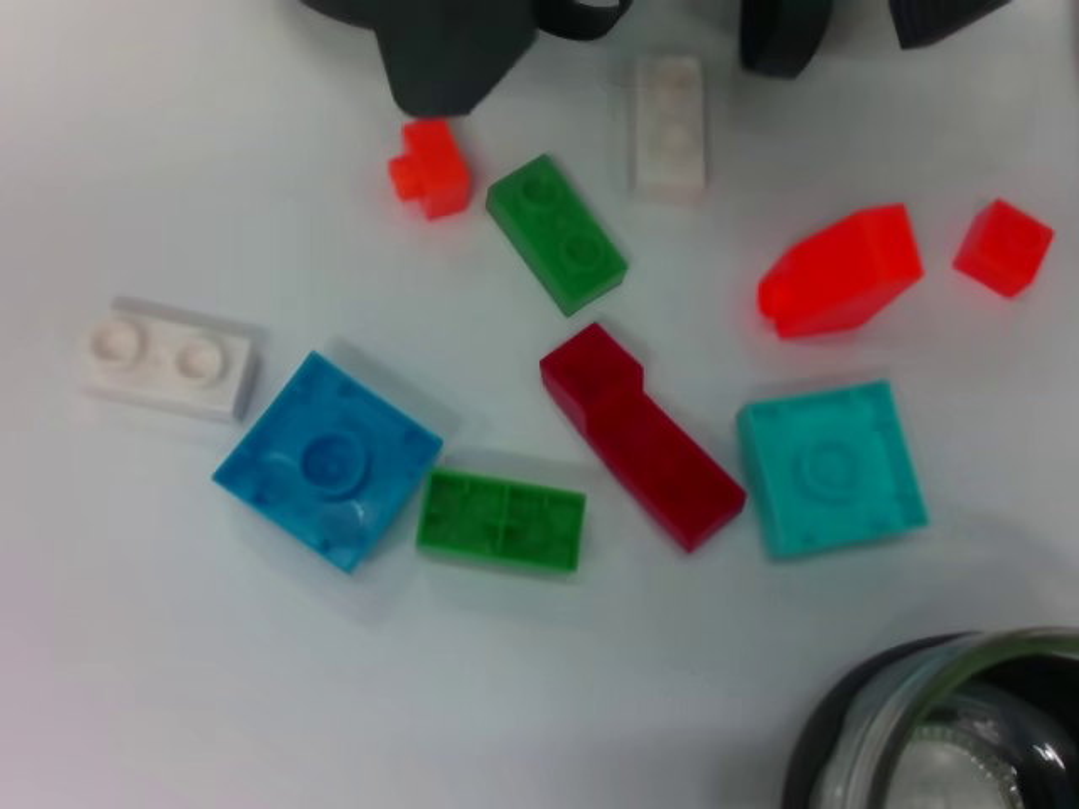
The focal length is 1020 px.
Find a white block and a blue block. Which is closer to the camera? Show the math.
White block: at (668, 83), depth ≈ 24.1 cm
Blue block: at (331, 462), depth ≈ 20.6 cm
Depths: 20.6 < 24.1
Answer: blue block
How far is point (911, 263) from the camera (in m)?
0.200
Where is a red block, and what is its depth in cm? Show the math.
Pixel: (1002, 253)
Opposite edges: (985, 282), (1025, 214)
Span in pixels = √((1025 - 985)² + (282 - 214)²) = 79 px
Real span ≈ 1.7 cm
Depth = focal length · real span / span in pixels = 1020 · 1.7 / 79 = 21.9 cm
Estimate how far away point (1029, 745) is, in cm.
20.1
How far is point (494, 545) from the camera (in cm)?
20.6
